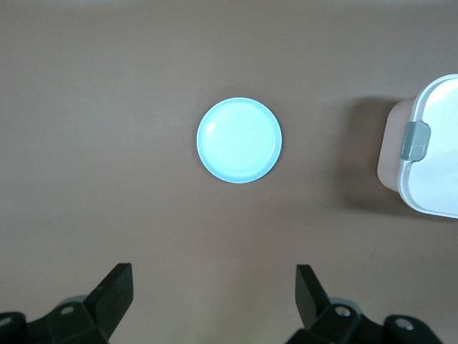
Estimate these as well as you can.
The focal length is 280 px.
Not the length, the width: how wide is the blue plate seen at [239, 132]?
1. 9.2 cm 2. 18.4 cm 3. 4.6 cm
2.
i need the depth for the blue plate seen at [239, 132]
1. 110.3 cm 2. 61.1 cm
2.
